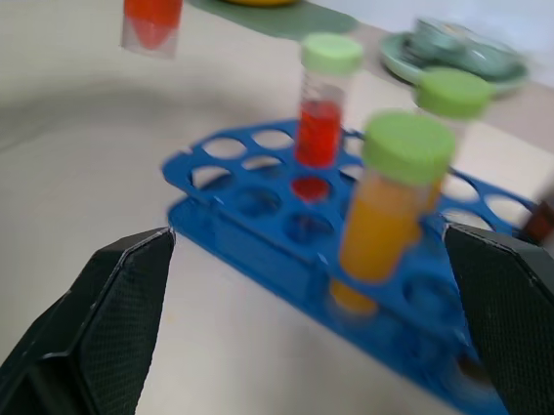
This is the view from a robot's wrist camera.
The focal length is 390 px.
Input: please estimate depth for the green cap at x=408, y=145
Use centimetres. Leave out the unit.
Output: 13.5
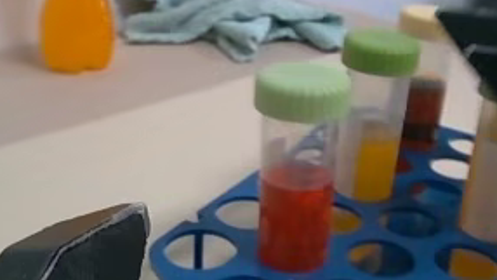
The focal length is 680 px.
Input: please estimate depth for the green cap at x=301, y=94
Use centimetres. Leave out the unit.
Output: 22.4
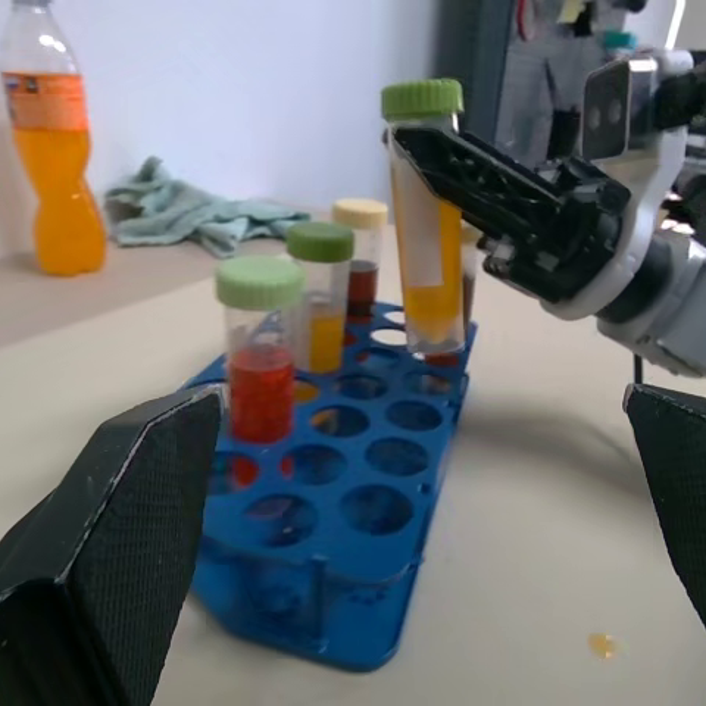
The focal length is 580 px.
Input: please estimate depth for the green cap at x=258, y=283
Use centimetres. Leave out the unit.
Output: 21.6
